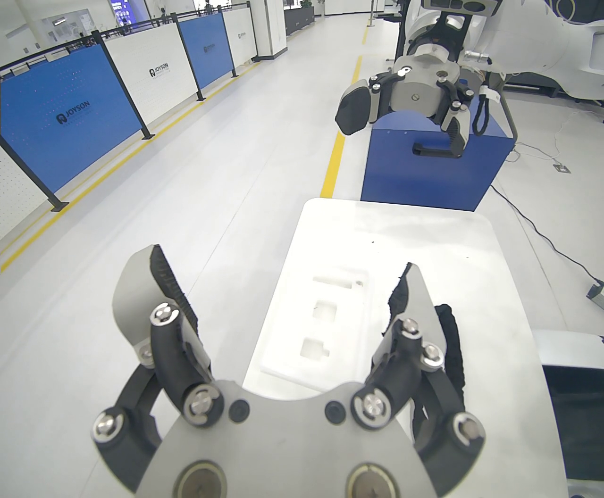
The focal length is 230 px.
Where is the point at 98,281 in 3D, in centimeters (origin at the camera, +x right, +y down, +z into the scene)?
(-126.6, 19.0, 144.4)

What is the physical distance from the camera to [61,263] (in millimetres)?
1581

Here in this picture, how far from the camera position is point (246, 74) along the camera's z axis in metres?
4.427

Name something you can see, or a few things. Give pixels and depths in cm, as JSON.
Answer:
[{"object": "blue cabinet", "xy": [425, 175], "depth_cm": 73.6}, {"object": "glossy pale grey floor", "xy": [213, 165], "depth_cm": 224.2}]

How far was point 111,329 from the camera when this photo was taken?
121.2 centimetres

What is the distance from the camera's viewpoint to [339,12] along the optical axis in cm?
587.7

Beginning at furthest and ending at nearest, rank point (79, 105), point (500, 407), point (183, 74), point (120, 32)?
point (183, 74) → point (120, 32) → point (79, 105) → point (500, 407)

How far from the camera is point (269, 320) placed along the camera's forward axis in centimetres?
51.6

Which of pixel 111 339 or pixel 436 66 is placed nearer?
pixel 436 66

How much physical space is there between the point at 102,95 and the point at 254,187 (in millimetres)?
2072

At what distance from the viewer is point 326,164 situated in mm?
2041

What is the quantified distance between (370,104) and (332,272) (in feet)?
1.291

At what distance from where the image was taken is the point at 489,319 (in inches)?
19.41

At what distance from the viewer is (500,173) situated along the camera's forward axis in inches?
69.77

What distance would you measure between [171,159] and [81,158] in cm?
88.9

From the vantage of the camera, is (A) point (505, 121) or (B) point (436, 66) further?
(A) point (505, 121)

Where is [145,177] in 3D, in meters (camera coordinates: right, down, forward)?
(-1.462, -0.771, 2.247)

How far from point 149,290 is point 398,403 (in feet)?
0.305
